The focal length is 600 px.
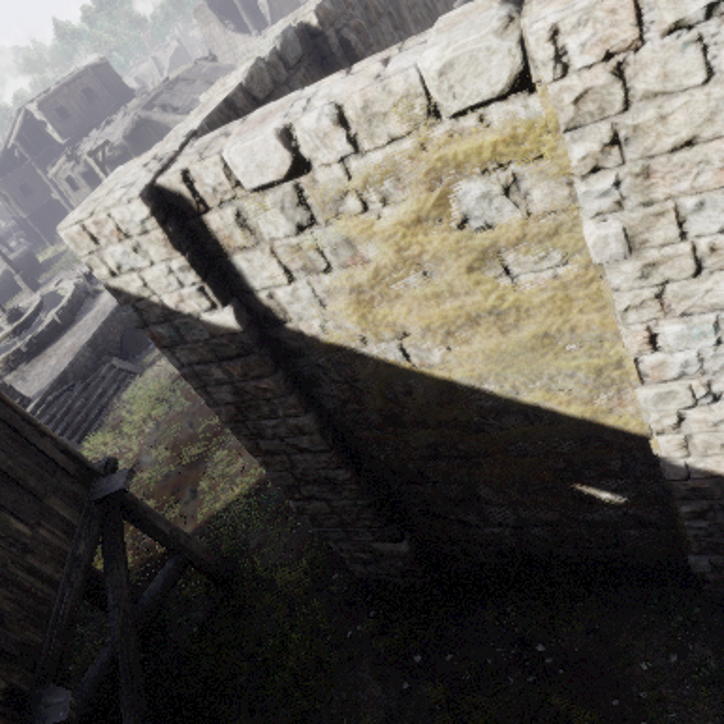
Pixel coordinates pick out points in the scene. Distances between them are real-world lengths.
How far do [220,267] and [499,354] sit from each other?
2833 millimetres

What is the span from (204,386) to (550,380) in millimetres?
3836

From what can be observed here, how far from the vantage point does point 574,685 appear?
24.4 feet

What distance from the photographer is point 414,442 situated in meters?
7.07

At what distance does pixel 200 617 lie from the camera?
1193cm

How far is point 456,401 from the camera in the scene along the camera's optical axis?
6.35 m

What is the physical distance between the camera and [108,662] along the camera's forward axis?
8.25 metres

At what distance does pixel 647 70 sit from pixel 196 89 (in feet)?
117

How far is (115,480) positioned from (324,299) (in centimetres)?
555

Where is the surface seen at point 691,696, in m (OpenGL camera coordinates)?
(3.40, -3.48, -6.64)

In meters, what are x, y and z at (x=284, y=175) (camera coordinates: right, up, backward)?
(-0.65, 1.55, -4.92)

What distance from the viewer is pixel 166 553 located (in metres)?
14.2

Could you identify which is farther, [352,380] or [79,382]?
[79,382]

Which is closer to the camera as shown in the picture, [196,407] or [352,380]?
[352,380]

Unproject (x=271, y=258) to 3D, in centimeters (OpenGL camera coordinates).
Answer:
(-88, 99, -566)

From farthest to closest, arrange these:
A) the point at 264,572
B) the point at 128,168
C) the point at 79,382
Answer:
the point at 79,382 > the point at 264,572 > the point at 128,168

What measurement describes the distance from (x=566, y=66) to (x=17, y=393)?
2102 cm

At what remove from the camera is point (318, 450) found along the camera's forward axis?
288 inches

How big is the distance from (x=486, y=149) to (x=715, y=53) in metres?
1.42

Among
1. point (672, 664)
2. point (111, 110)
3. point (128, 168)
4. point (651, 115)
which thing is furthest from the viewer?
point (111, 110)

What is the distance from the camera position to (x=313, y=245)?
5416mm

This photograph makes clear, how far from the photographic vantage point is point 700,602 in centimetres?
721

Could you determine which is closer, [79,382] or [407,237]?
[407,237]
